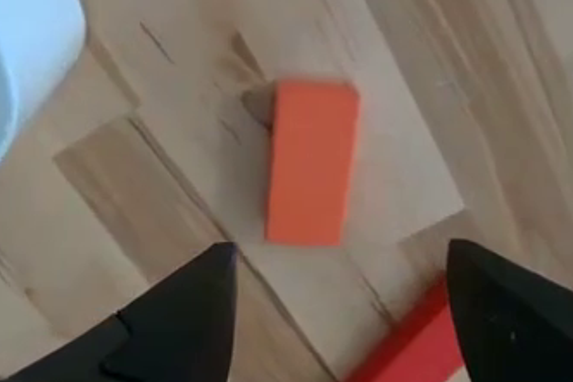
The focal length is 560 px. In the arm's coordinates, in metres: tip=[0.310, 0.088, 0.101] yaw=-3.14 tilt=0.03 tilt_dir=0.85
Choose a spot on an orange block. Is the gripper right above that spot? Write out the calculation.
Orange block: at (316, 106)
Spot straight below the gripper: (331, 119)
Gap right in the picture ≈ -0.005 m
Gap up in the picture ≈ 0.004 m
Picture right, in the arm's axes = (cos(yaw), sin(yaw)) = (cos(-3.14), sin(-3.14)) = (-1.000, -0.002)
Picture up, in the arm's axes = (-sin(yaw), cos(yaw)) = (0.002, -1.000)
Move = gap right · picture right + gap up · picture up = -0.005 · (-1.000, -0.002) + 0.004 · (0.002, -1.000) = (0.005, -0.004) m
Target = tip + move = (0.310, 0.088) + (0.005, -0.004) = (0.315, 0.084) m
Distance to move = √(0.005² + (-0.004)²) = 0.006 m
Lined up (within 0.02 m)? 0.006 < 0.02, so yes
